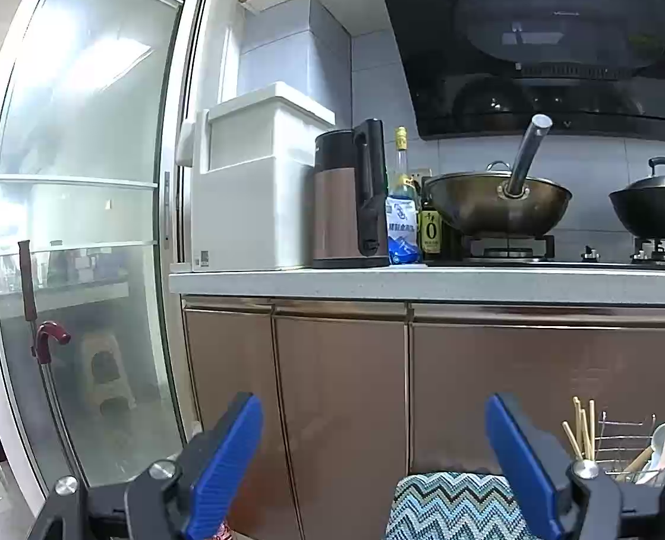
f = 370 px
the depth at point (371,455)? Around 0.600 m
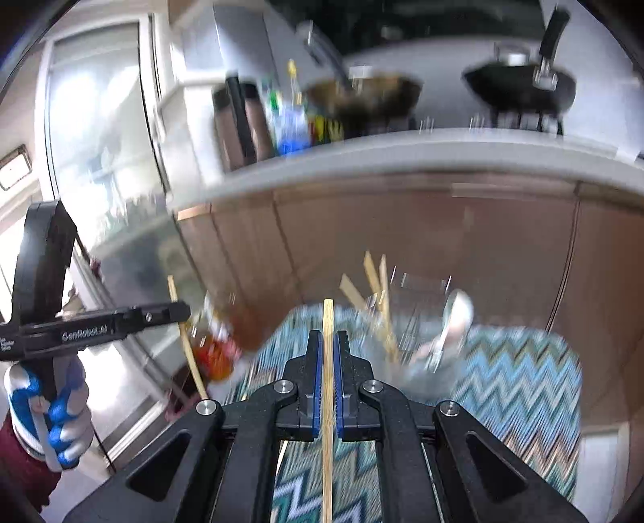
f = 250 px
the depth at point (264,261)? Around 0.637 m
